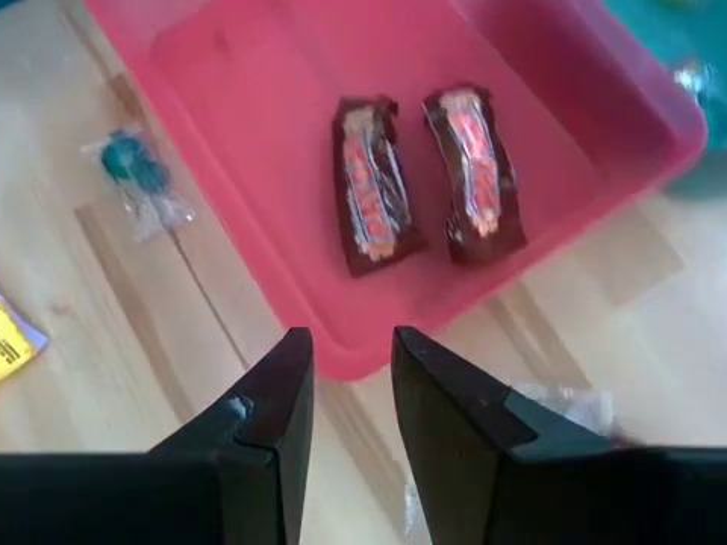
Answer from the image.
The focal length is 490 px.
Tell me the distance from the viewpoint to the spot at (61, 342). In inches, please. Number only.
10.2
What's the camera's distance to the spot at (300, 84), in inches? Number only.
11.2
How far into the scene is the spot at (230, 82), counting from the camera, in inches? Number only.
11.3
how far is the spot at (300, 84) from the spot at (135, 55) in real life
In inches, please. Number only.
3.7
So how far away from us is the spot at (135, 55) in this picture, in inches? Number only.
10.3
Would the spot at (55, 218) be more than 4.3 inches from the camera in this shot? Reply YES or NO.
YES
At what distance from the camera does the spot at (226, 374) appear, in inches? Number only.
10.0
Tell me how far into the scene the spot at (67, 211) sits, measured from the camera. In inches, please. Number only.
10.8
